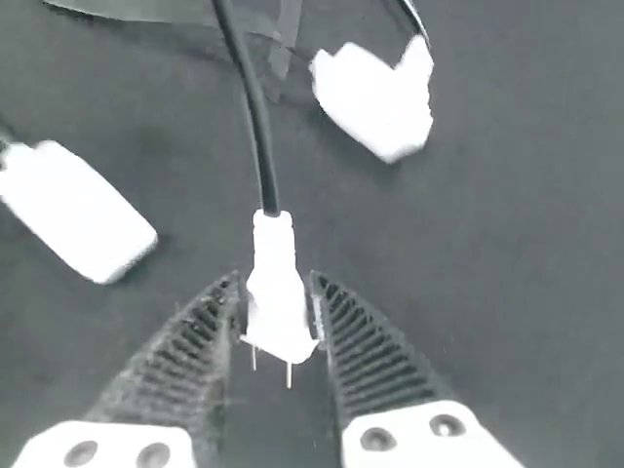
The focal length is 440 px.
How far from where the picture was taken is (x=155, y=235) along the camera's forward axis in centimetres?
19.1

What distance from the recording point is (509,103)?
0.27 metres

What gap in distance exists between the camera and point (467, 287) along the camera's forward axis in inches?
9.16

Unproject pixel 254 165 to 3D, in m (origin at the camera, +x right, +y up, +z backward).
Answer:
(-0.024, 0.030, -0.211)

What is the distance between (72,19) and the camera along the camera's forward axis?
0.20m

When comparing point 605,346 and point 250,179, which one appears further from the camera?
point 605,346

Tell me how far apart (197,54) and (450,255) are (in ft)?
0.53

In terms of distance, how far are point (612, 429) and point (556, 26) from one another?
247 mm

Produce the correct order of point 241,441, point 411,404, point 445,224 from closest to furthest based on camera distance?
1. point 411,404
2. point 241,441
3. point 445,224

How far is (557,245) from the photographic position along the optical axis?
255 mm

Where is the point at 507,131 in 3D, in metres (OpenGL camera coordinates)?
(0.118, 0.056, -0.260)

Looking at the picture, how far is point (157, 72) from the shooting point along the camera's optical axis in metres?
0.20

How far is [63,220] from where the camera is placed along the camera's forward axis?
0.17m

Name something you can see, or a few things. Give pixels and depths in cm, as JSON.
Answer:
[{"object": "white two-prong plug", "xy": [277, 292], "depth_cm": 12.1}]

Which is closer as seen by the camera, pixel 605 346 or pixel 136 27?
pixel 136 27

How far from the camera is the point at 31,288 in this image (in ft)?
0.57

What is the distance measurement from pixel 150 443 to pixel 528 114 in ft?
0.89

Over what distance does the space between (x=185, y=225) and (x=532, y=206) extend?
193 millimetres
